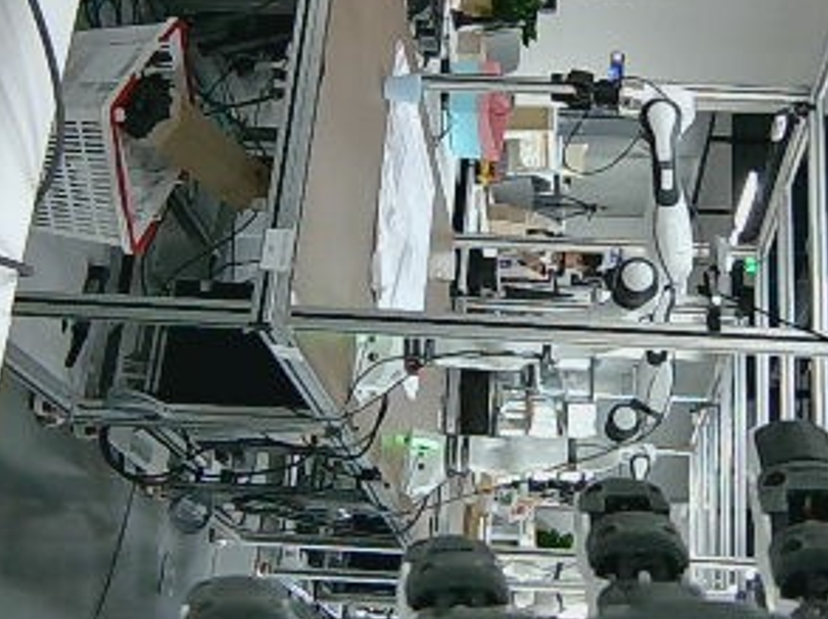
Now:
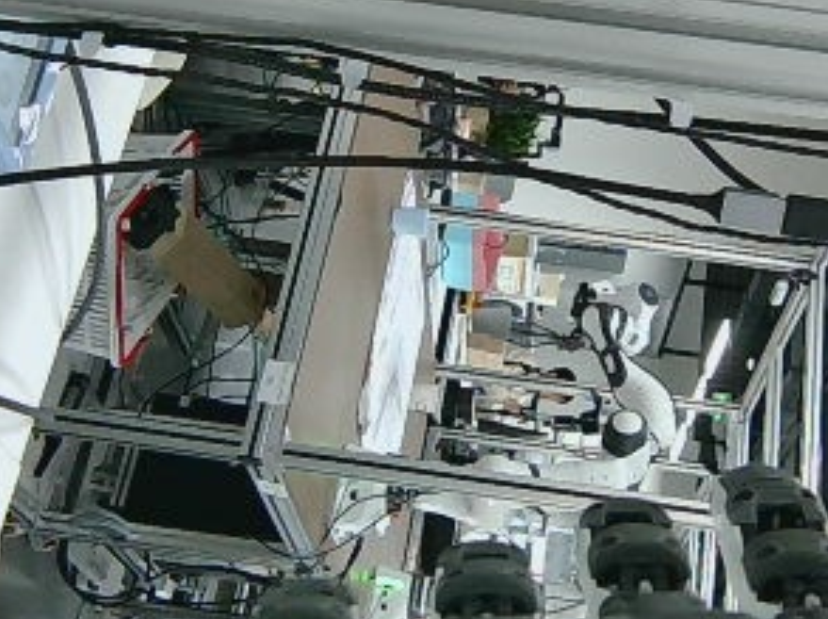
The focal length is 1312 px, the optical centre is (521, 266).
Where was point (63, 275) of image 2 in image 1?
[29, 140]
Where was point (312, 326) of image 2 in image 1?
[308, 192]
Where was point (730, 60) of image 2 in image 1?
out of view
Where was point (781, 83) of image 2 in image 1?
out of view
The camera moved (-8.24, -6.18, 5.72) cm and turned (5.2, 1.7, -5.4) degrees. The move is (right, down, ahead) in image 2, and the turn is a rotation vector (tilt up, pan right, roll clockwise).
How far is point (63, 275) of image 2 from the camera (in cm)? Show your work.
Match in image 1: (29, 140)
Lens distortion: small
Corrected for the turn = (29, 140) rotated by (-5.2, -1.7, 5.4) degrees = (-4, 211)
Parallax in x = -4 − 63 = -67 px
Pixels from centre = -4 − 521 = -525 px
Depth = (focal length × move right − pixels from centre × move ahead) ÷ parallax = (1312 × (-8.24) − (-525) × 5.72) ÷ (-67) = (-10810.88 − (-3003)) ÷ (-67) = -7807.88 ÷ (-67) = 116.5 cm
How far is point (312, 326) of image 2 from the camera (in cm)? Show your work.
Match in image 1: (308, 192)
Lens distortion: small
Corrected for the turn = (308, 192) rotated by (-5.2, -1.7, 5.4) degrees = (271, 289)
Parallax in x = 271 − 312 = -41 px
Pixels from centre = 271 − 521 = -250 px
Depth = (focal length × move right − pixels from centre × move ahead) ÷ parallax = (1312 × (-8.24) − (-250) × 5.72) ÷ (-41) = (-10810.88 − (-1430)) ÷ (-41) = -9380.88 ÷ (-41) = 228.8 cm
